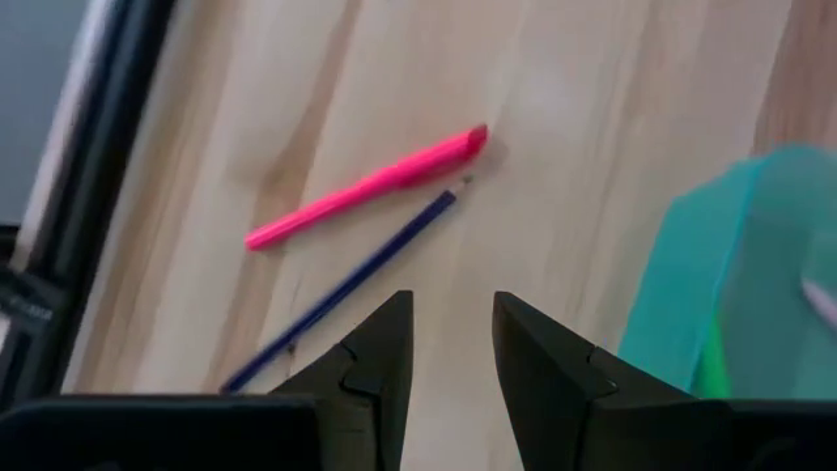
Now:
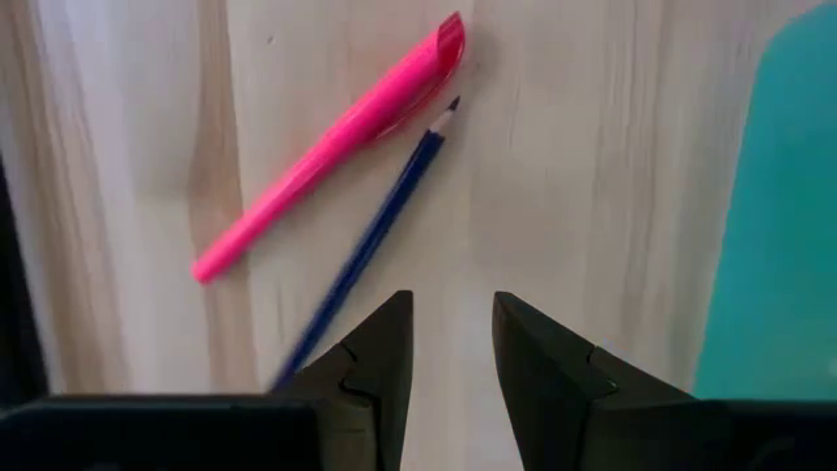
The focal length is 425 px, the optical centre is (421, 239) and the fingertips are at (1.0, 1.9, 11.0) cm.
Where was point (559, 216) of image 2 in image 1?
[519, 275]
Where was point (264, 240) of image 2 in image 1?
[303, 234]
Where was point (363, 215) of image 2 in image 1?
[383, 236]
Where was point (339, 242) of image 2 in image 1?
[359, 251]
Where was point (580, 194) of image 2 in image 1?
[536, 264]
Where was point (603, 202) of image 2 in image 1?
[551, 274]
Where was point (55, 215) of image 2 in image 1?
[160, 168]
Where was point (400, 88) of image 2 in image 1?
[432, 160]
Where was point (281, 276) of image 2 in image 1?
[307, 264]
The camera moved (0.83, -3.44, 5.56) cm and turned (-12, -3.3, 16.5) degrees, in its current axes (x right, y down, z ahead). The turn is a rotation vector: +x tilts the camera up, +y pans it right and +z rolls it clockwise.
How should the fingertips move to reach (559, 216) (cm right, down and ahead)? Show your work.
In image 1: (519, 275)
Lens distortion: small
Corrected for the turn = (519, 275) rotated by (12, 3.3, -16.5) degrees = (540, 153)
Shift in y = 153 - 216 = -63 px
Pixels from centre = 153 - 239 = -86 px
Depth = (focal length * move down - pixels from centre * move ahead) / shift = (425 * (-3.44) - (-86) * 5.56) / (-63) = (-1462 - (-478.16)) / (-63) = -983.84 / (-63) = 15.6 cm
Right of the camera = (x - centre x) * depth / focal length = (559 - 421) * 15.6 / 425 = 5.1 cm
Down from the camera = (y - centre y) * depth / focal length = (216 - 239) * 15.6 / 425 = -0.8 cm
Offset = (right, down, depth) - fingertips = (5.1, -0.8, 15.6) - (1.0, 1.9, 11.0) = (4.1, -2.7, 4.6) cm
Between the fingers? no
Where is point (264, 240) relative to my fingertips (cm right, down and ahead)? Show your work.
In image 1: (303, 234)
Lens distortion: small
Corrected for the turn = (303, 234) rotated by (12, 3.3, -16.5) degrees = (318, 176)
Shift in y = 176 - 240 = -64 px
Pixels from centre = 176 - 239 = -63 px
Depth = (focal length * move down - pixels from centre * move ahead) / shift = (425 * (-3.44) - (-63) * 5.56) / (-64) = (-1462 - (-350.28)) / (-64) = -1111.72 / (-64) = 17.4 cm
Right of the camera = (x - centre x) * depth / focal length = (264 - 421) * 17.4 / 425 = -6.4 cm
Down from the camera = (y - centre y) * depth / focal length = (240 - 239) * 17.4 / 425 = 0.0 cm
Offset = (right, down, depth) - fingertips = (-6.4, 0.0, 17.4) - (1.0, 1.9, 11.0) = (-7.4, -1.9, 6.4) cm
Between the fingers? no
